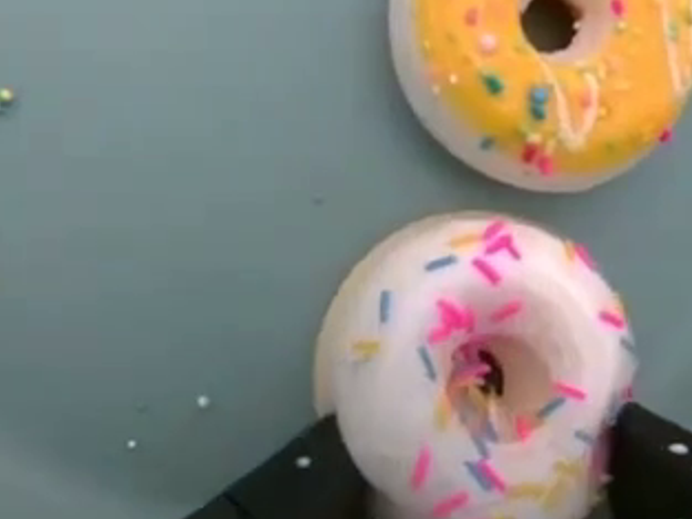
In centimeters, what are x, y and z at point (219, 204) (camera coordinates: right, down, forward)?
(-1.7, -0.7, 10.3)

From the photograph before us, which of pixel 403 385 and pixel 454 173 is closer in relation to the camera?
pixel 403 385

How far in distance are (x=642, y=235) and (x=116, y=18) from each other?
86 mm

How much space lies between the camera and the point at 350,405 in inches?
3.58

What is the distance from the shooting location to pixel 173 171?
0.336ft

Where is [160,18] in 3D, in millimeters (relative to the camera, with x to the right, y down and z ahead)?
(-25, -33, 104)

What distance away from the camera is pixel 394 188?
10.7 centimetres

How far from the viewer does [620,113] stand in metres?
0.10

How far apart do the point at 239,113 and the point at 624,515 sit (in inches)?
3.02

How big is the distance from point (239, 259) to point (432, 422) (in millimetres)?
35

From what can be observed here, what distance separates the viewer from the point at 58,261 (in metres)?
0.10

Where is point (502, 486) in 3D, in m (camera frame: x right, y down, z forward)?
(0.020, 0.029, 0.089)

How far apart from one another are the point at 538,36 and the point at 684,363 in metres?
0.06

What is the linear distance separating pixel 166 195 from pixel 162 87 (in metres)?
0.01

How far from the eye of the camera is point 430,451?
0.292ft

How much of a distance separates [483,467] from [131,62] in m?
0.07

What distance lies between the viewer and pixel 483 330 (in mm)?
95

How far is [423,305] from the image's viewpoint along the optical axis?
92 mm

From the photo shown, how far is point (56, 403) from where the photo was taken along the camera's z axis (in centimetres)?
10.0
